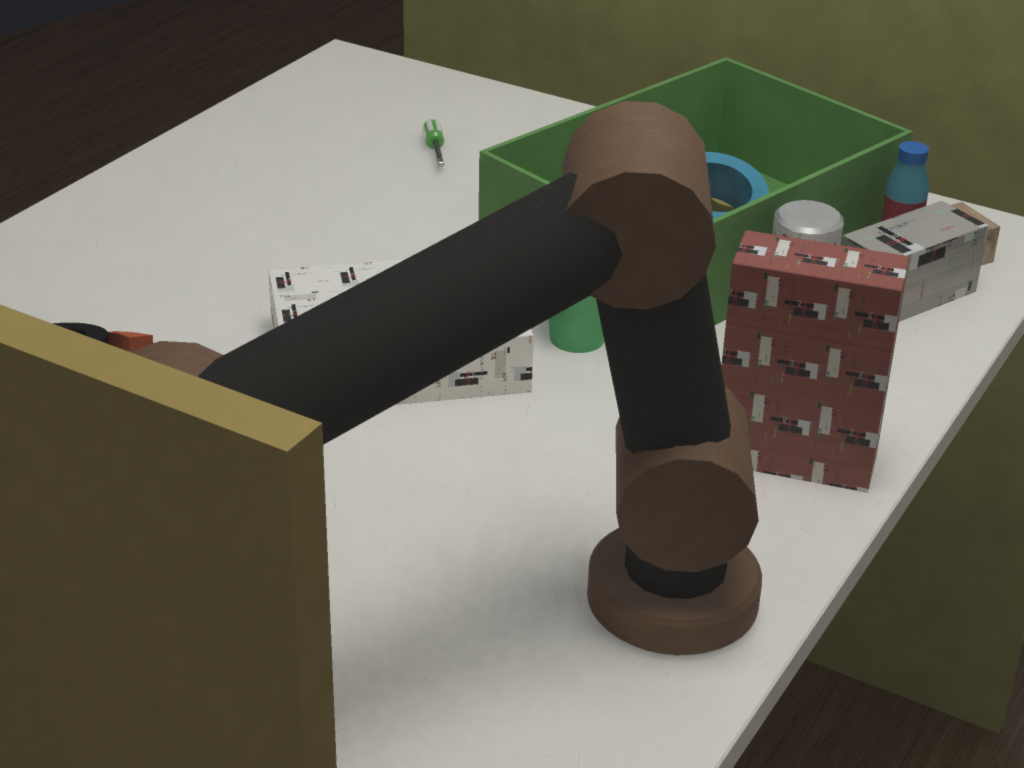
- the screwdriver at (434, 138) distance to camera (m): 2.06
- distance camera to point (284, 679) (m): 0.65
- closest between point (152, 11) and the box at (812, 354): box at (812, 354)
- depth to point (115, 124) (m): 4.21
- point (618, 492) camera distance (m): 1.29
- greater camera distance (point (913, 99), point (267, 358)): point (913, 99)
